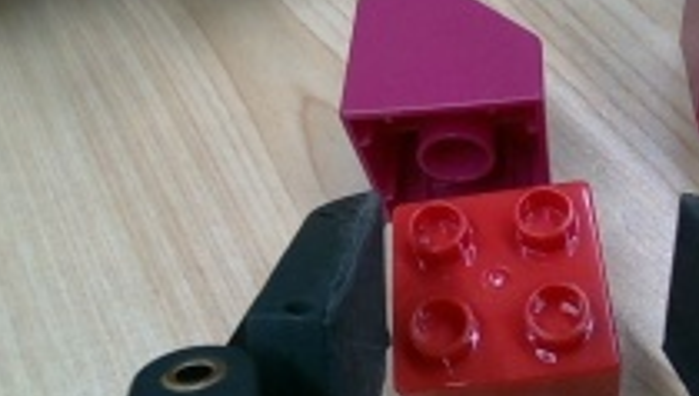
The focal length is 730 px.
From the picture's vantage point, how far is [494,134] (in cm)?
11.7

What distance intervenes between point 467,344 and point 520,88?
0.128ft

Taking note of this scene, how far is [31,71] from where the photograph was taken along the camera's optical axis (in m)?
0.20

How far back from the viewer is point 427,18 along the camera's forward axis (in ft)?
0.40

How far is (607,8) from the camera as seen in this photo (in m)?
0.15

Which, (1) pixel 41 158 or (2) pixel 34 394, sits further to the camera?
(1) pixel 41 158

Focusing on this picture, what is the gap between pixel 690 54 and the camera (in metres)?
0.13

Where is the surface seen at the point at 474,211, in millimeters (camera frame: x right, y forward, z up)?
(19, 110, -2)

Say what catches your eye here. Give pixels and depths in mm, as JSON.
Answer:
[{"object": "red four-stud brick", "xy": [507, 307], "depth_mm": 101}, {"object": "magenta sloped brick", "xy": [441, 108], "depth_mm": 109}]

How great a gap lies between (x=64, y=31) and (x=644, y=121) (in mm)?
147

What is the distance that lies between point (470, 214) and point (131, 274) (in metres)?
0.07

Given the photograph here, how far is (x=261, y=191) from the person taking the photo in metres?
0.15

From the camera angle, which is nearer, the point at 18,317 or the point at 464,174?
the point at 464,174

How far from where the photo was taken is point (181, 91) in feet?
0.58

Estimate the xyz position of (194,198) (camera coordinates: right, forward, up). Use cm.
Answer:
(-3.1, 15.6, 0.0)

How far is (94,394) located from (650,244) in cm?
10.2

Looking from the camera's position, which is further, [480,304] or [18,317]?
[18,317]

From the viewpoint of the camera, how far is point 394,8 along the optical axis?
12.4 centimetres
